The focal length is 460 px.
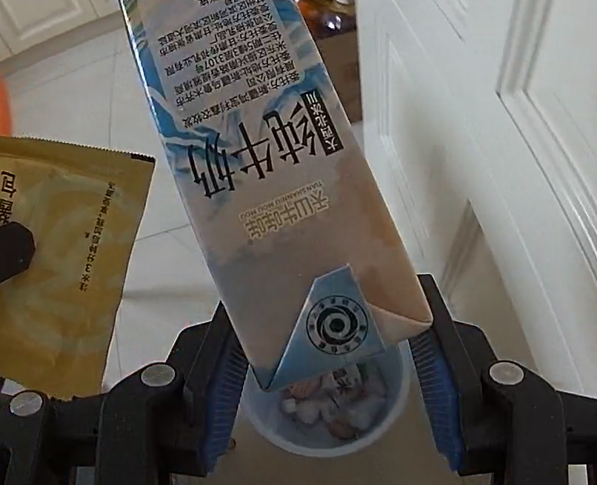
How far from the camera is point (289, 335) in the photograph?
8.6cm

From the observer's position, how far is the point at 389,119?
0.692m

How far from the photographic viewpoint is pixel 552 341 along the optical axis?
0.976 feet

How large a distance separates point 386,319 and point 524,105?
0.232m

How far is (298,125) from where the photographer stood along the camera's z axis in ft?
0.283

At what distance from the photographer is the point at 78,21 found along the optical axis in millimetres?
1393

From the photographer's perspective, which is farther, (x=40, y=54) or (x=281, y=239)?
(x=40, y=54)

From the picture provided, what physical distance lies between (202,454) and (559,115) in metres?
0.248

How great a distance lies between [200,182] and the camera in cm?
8.5

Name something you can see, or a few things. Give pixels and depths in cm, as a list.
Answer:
- white bin (337, 411): 80.0 cm

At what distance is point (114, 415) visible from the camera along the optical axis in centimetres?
6.8

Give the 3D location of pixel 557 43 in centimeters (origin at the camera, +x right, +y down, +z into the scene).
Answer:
(14.0, -10.3, 19.9)

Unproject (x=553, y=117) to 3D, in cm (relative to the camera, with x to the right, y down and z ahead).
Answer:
(14.9, -6.9, 22.9)

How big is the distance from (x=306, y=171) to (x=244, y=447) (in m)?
0.874

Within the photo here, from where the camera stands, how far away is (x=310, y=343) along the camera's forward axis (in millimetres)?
86

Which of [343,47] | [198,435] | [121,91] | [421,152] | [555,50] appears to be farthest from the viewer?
[121,91]

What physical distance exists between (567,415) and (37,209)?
18.1cm

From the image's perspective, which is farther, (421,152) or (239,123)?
(421,152)
